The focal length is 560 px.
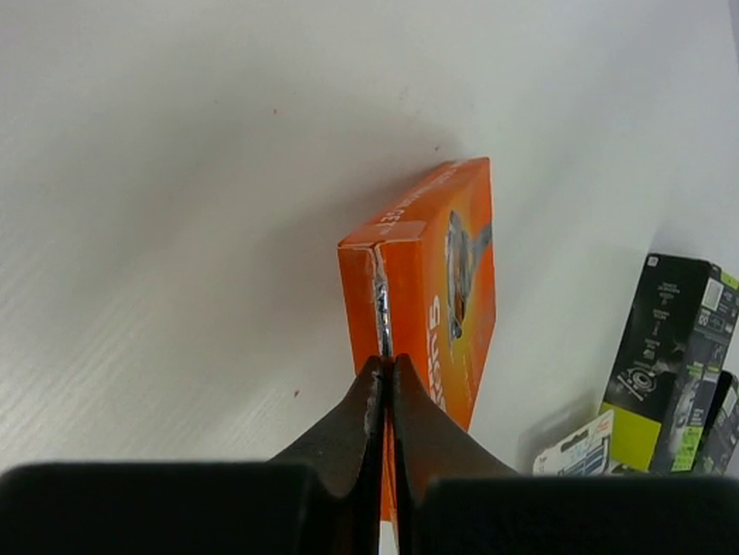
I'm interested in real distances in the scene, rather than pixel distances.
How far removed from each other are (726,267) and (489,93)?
43.4cm

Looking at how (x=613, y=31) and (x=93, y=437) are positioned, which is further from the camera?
(x=613, y=31)

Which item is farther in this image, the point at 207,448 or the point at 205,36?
the point at 207,448

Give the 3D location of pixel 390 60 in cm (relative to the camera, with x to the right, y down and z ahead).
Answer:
(1.1, -10.7, 27.5)

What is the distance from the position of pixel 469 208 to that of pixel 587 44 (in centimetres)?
21.2

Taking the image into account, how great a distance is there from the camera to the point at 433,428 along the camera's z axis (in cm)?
9.2

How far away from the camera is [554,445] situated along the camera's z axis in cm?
40.4

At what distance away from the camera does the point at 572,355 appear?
1.408 feet

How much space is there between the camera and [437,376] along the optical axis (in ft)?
0.550

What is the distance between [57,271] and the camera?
205 millimetres

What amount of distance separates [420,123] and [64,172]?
0.557 ft

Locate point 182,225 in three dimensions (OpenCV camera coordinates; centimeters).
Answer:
(-7.6, -2.1, 22.9)

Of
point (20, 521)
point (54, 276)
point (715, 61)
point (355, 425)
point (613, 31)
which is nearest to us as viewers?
point (20, 521)

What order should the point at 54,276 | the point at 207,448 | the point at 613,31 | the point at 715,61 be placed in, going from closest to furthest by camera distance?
the point at 54,276 < the point at 207,448 < the point at 613,31 < the point at 715,61

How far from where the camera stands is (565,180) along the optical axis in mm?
380

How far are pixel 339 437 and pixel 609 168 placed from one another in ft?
1.268

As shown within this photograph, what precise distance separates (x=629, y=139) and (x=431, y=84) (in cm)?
21.0

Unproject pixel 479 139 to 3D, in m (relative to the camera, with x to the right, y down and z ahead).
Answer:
(0.064, -0.080, 0.322)

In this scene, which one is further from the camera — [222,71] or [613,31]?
[613,31]

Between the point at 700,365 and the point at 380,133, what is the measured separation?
35.7 cm

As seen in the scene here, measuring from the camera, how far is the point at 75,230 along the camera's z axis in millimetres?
206

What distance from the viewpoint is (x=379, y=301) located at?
0.149 m

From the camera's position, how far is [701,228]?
0.529 metres
